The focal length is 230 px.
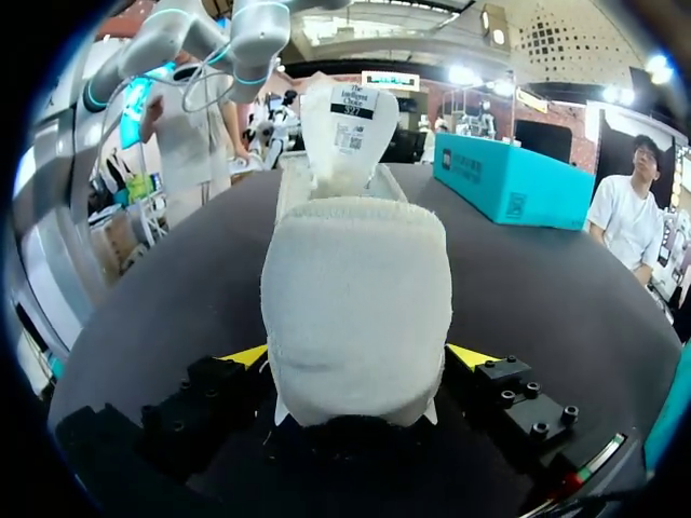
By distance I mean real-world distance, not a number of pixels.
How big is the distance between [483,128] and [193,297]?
4.72 meters

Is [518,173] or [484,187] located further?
[484,187]

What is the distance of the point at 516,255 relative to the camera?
0.845 ft

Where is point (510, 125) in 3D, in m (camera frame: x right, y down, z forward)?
(3.743, -3.500, 3.972)

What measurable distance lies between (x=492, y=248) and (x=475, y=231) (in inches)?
2.02

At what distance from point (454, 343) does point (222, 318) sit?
0.20 meters

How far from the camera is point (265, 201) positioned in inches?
17.83

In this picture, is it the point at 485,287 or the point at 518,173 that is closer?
the point at 485,287

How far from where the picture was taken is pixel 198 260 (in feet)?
0.85

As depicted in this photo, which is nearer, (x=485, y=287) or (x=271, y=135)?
(x=485, y=287)

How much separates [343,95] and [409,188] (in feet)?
1.31

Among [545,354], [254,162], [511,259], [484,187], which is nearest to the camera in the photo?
[545,354]

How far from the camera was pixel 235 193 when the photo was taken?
21.38 inches

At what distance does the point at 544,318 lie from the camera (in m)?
0.16

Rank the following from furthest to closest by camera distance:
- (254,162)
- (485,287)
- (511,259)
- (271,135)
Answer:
(271,135)
(254,162)
(511,259)
(485,287)

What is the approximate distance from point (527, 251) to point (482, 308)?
0.17m

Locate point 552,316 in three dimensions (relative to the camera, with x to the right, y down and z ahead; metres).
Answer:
(0.191, 0.051, 0.162)

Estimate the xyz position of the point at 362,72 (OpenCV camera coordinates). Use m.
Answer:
(0.046, -5.493, 4.764)

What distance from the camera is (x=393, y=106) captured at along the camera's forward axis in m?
0.13

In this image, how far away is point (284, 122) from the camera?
96.47 inches

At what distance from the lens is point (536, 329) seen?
15.4cm

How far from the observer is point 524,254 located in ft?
0.85

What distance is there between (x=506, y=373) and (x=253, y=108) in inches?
194.45
